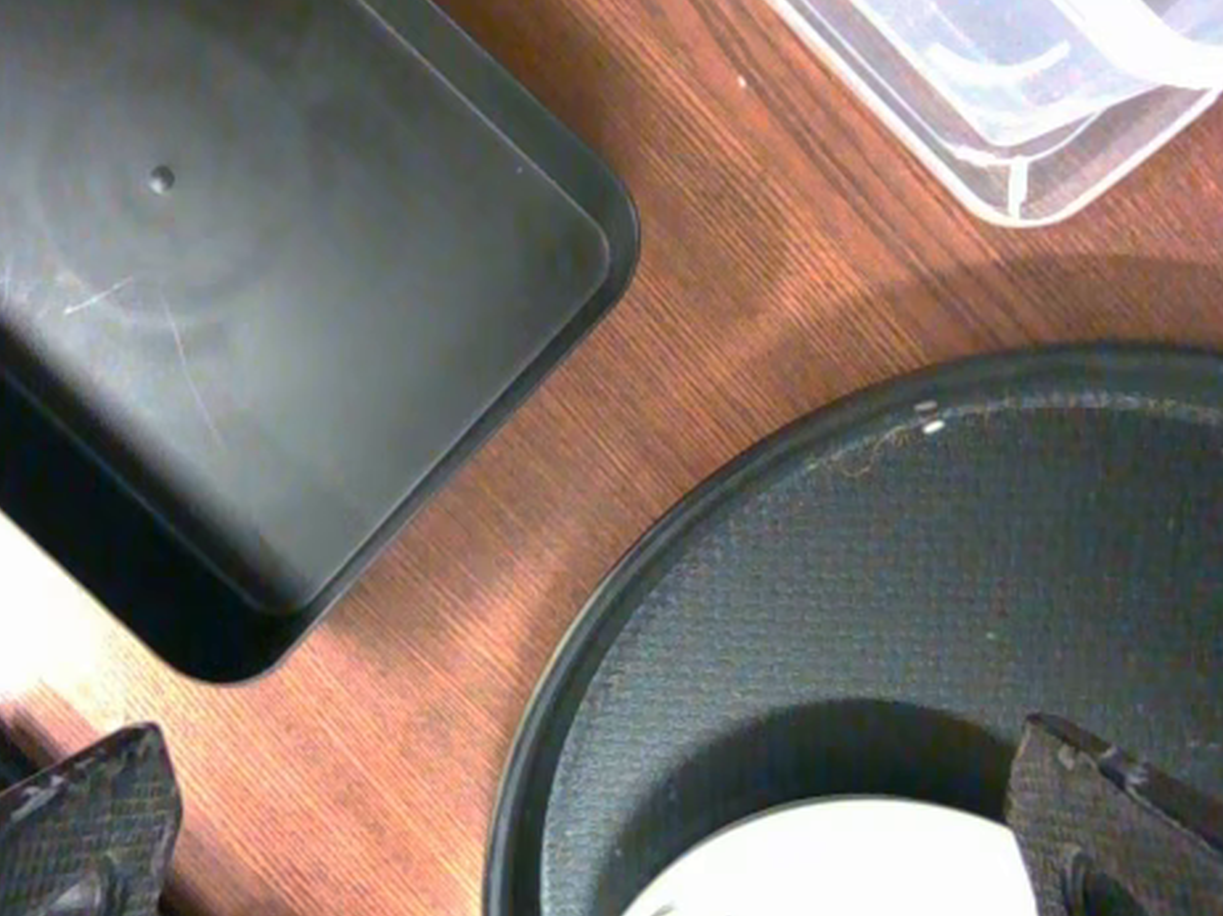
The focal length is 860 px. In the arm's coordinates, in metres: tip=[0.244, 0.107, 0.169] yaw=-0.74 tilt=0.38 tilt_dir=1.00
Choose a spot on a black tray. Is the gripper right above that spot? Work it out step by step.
Black tray: at (231, 205)
Where the gripper would land: (635, 520)
Offset right in the image ~ -0.129 m
Offset up in the image ~ 0.099 m
Image right, in the arm's axes = (cos(yaw), sin(yaw)) = (cos(-0.74), sin(-0.74)) = (0.738, -0.674)
Image up, in the arm's axes = (-sin(yaw), cos(yaw)) = (0.674, 0.738)
Move = offset right * image right + offset up * image up = -0.129 * (0.738, -0.674) + 0.099 * (0.674, 0.738) = (-0.028, 0.160) m
Goal = tip + move = (0.244, 0.107) + (-0.028, 0.160) = (0.216, 0.267) m
Length of the move = sqrt((-0.028)**2 + 0.160**2) = 0.162 m
Lined up (within 0.02 m)? 0.162 >= 0.02, so no
